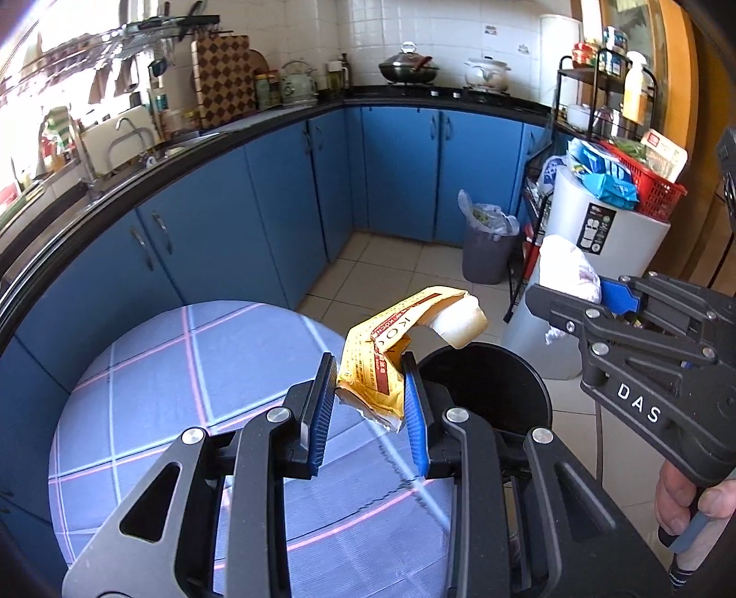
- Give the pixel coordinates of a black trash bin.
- (488, 387)
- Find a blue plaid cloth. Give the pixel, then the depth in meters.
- (184, 368), 0.311 metres
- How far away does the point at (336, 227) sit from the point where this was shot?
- 1.383 metres
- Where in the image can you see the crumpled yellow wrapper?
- (382, 364)
